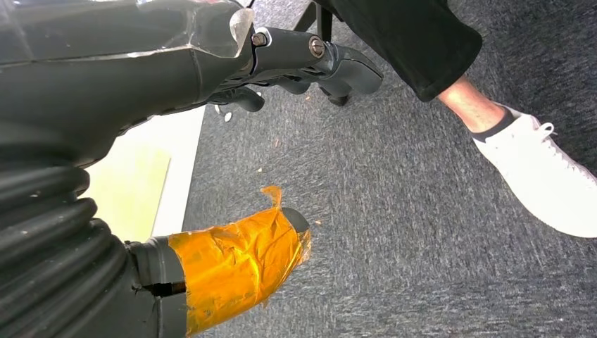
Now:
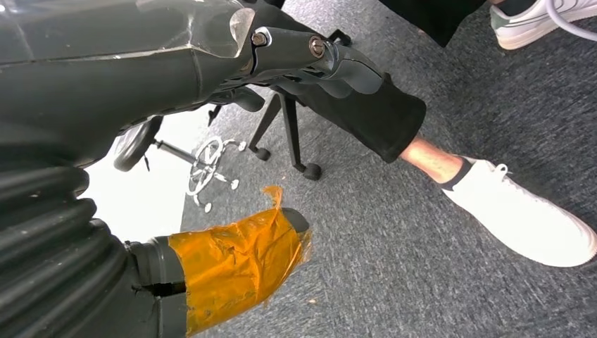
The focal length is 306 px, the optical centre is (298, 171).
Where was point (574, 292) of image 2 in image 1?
[578, 261]
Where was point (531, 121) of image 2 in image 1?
out of view
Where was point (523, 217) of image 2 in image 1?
[552, 182]
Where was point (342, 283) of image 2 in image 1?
[349, 211]
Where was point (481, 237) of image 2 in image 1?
[500, 193]
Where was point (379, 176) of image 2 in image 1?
[407, 112]
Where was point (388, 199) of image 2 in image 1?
[412, 138]
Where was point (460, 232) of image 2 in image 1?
[479, 184]
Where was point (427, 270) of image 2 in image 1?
[436, 214]
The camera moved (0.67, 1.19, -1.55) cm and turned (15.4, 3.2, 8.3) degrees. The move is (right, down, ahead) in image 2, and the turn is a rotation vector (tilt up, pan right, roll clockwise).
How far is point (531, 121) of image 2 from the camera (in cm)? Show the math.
In image 1: out of view, so can't triangulate
Depth ~ 53.0 cm
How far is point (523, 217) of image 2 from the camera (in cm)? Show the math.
In image 1: (552, 182)
Lens distortion: small
Without the rotation = (552, 182) rotated by (-15.4, -3.2, -8.3) degrees = (536, 228)
Parallax in x = 536 - 523 = 13 px
Pixels from centre = 536 - 298 = 238 px
Depth = (focal length * move right - pixels from centre * move ahead) / parallax = (306 * 0.67 - 238 * (-1.55)) / 13 = (205.02 - (-368.9)) / 13 = 573.92 / 13 = 44.1 cm
